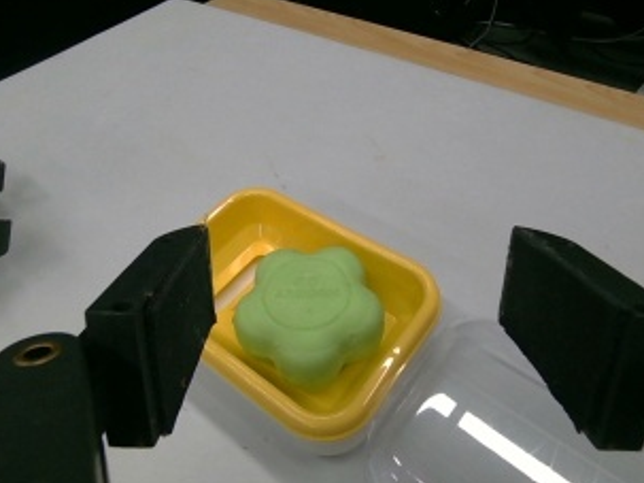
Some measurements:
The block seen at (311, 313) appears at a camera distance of 7.5 in.
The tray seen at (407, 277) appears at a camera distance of 8.5 in.
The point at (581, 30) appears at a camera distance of 65.4 in.
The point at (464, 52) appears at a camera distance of 17.5 in.
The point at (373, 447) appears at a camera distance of 7.8 in.
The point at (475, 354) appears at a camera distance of 8.7 in.
